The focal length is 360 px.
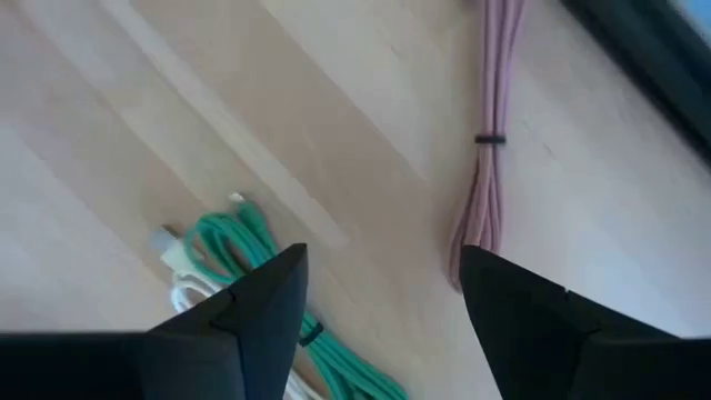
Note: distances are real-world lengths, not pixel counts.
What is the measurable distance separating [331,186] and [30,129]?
16.6 centimetres

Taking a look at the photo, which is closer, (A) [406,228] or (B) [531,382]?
(B) [531,382]

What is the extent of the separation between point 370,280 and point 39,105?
0.198 metres

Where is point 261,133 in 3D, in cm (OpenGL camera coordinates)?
(-4.7, 3.3, -18.3)

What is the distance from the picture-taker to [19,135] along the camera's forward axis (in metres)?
0.193

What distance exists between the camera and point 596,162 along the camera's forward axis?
171 millimetres

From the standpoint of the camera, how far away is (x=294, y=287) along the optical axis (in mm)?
87

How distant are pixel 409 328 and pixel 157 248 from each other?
5.61 inches

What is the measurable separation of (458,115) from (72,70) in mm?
199

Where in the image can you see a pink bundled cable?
[496,132]

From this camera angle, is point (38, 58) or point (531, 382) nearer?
point (531, 382)

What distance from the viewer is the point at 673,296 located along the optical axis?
0.578 ft

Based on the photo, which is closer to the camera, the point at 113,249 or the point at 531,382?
the point at 531,382

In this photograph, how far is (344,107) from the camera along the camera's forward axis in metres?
0.177

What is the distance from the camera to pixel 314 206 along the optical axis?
185mm

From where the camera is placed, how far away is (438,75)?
0.564 ft

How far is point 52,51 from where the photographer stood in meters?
0.186

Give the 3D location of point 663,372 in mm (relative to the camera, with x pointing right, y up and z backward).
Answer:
(39, -22, -46)
